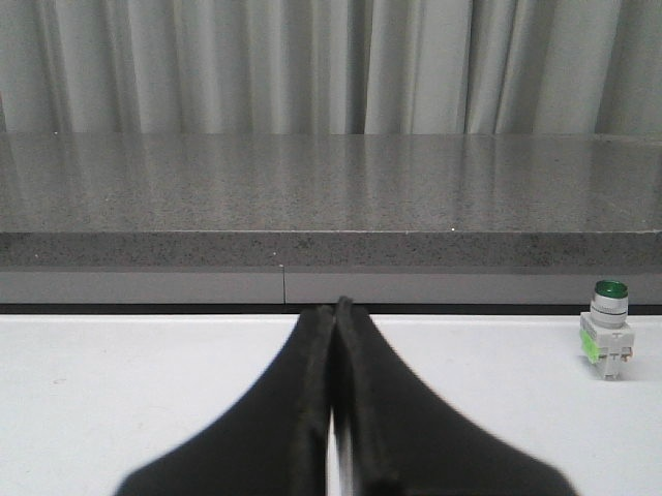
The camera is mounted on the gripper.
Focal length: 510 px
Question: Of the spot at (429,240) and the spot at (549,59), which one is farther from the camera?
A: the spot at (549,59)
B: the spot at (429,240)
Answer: A

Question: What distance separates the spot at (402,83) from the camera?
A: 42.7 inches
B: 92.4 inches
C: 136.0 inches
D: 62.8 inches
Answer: A

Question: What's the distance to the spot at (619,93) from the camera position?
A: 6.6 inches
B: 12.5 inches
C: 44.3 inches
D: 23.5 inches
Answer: C

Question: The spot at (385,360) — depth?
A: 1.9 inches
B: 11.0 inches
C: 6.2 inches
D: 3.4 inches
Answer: D

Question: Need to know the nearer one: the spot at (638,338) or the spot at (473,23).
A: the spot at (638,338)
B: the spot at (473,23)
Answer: A

